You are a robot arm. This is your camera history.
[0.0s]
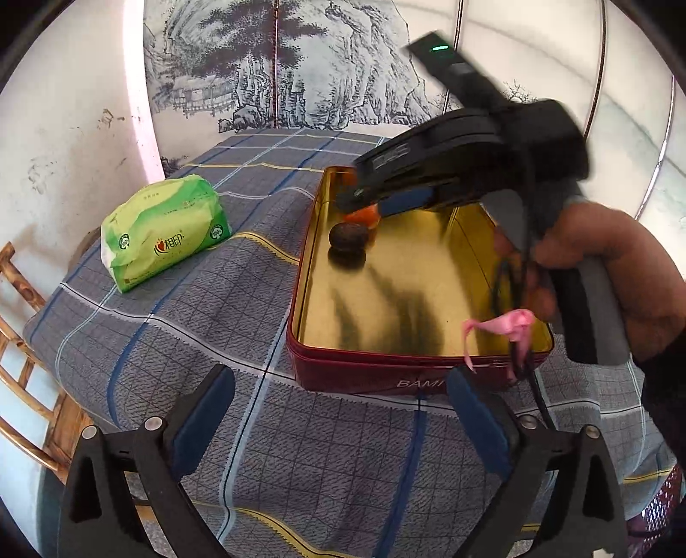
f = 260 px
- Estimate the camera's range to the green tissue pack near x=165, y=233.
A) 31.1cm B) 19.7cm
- B)
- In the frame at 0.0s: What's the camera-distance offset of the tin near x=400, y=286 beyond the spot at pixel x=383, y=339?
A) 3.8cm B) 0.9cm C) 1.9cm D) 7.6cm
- A)
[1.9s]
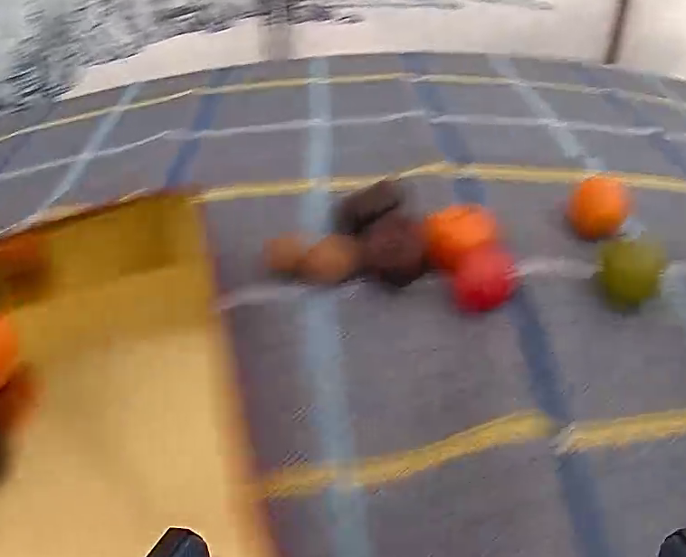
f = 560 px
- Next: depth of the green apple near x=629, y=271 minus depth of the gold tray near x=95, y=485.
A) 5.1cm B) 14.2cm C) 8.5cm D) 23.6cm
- A)
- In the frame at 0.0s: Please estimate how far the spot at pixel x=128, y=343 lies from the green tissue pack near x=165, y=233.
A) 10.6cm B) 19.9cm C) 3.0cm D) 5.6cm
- A)
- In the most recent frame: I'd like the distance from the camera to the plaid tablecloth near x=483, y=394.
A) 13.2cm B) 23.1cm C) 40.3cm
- B)
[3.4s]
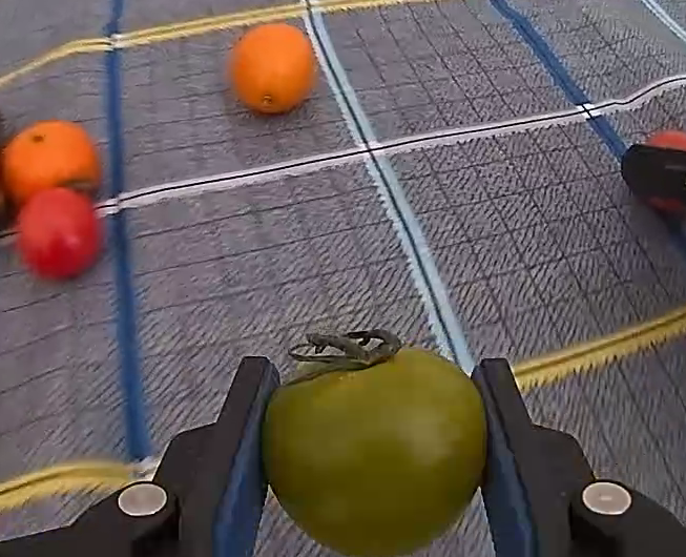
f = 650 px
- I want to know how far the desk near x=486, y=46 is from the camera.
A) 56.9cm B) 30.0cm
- B)
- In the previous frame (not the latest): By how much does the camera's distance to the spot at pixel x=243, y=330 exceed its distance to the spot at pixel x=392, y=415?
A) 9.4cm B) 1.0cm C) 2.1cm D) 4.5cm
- D)
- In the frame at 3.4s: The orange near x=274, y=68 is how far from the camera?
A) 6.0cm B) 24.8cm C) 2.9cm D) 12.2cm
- B)
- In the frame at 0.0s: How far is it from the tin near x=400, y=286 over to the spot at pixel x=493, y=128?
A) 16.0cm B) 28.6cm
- A)
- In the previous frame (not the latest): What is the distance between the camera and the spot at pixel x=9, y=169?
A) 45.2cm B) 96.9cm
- A)
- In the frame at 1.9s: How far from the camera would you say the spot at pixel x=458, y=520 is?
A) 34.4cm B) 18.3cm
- B)
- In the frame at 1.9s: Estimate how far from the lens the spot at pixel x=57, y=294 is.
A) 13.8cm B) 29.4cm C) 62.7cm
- B)
